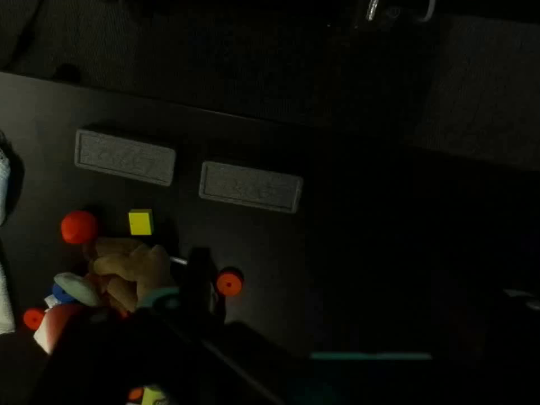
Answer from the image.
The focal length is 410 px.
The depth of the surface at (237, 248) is 0.56 m.
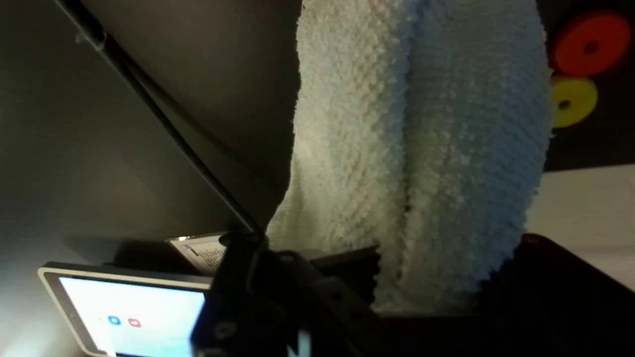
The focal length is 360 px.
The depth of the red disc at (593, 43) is 0.20 m.
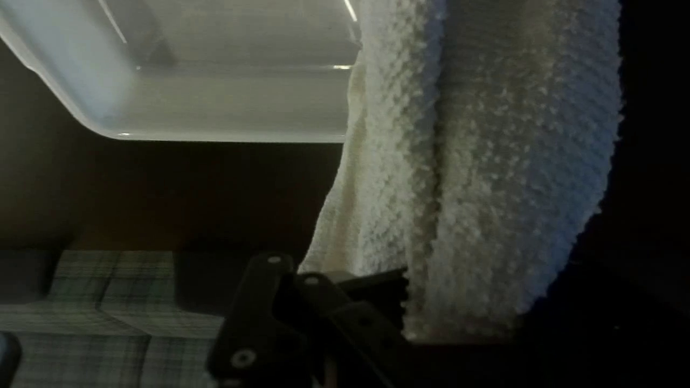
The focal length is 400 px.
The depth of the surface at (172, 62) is 0.47 m.
